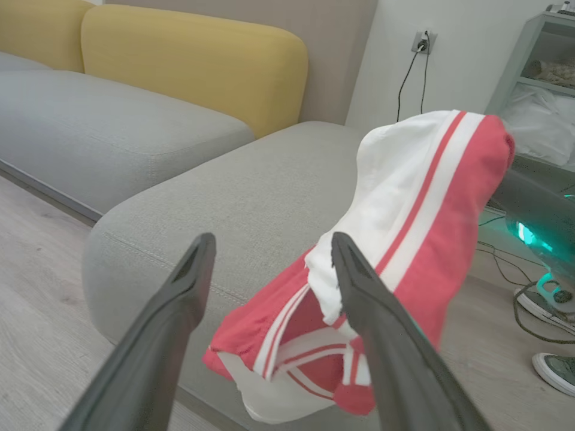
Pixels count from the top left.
camera-to-spot at pixel 392,110 distance: 56 in
closer to viewer the shelf located at 570,91 vs the shoe located at 570,373: the shoe
the shoe located at 570,373–the spot at pixel 158,55 distance: 69 in
lens-to-spot at pixel 154,55 distance: 49 in
true distance the shelf located at 570,91 to the spot at pixel 91,172: 62 in
